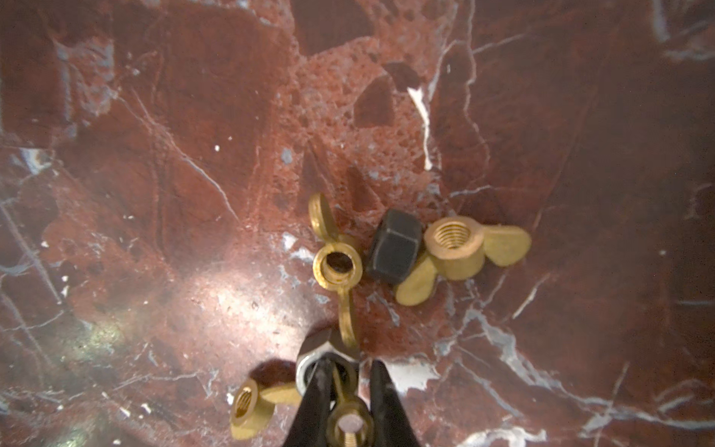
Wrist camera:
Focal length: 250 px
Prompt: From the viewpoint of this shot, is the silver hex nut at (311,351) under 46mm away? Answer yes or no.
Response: No.

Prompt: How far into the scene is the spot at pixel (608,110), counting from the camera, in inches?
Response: Depth: 3.5in.

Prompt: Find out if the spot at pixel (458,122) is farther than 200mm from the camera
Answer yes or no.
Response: No.

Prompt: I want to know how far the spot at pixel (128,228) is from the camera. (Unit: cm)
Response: Looks like 10.1cm.

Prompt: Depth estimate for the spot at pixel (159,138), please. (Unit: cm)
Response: Around 9.6cm.

